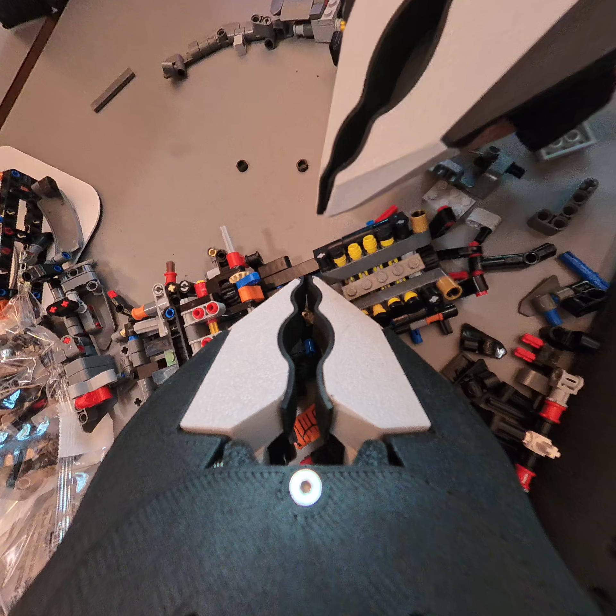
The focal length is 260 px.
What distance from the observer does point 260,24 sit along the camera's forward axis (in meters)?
0.181

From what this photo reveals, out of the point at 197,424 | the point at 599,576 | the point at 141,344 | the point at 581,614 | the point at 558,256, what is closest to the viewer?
the point at 581,614

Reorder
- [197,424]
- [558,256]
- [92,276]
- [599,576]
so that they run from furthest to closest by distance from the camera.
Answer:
[92,276]
[558,256]
[599,576]
[197,424]

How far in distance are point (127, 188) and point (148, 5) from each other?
17.7cm

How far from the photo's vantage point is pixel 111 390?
0.177 m

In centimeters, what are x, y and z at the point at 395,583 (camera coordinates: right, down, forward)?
(1.3, 4.1, 3.9)

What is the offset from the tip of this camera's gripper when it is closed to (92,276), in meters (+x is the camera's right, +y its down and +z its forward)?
(-0.158, -0.008, 0.037)

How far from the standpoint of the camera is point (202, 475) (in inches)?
2.00

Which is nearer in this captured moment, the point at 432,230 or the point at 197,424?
the point at 197,424

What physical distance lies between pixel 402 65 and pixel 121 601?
0.154 m

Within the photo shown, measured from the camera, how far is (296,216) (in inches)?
6.82

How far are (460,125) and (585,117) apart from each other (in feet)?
0.150

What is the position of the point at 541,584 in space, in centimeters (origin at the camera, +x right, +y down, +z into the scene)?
(3.7, 4.4, 4.1)

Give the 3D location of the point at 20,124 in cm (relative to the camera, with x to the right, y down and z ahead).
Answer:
(-27.9, -17.7, 25.1)

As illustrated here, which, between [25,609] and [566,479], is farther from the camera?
[566,479]

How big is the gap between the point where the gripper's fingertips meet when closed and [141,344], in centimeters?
11.1

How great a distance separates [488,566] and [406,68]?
5.49 inches

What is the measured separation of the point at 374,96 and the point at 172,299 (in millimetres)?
136

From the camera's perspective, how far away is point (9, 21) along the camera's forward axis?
26.8 cm

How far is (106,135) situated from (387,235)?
261mm

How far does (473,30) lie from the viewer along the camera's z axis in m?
0.065

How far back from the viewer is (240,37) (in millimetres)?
193

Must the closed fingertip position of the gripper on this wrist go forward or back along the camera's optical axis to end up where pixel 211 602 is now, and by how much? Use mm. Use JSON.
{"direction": "back", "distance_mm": 115}

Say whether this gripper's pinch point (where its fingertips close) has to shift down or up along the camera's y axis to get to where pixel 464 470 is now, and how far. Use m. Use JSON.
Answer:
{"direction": "down", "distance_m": 0.050}

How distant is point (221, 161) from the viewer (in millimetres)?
193

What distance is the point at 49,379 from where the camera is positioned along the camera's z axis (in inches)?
6.85
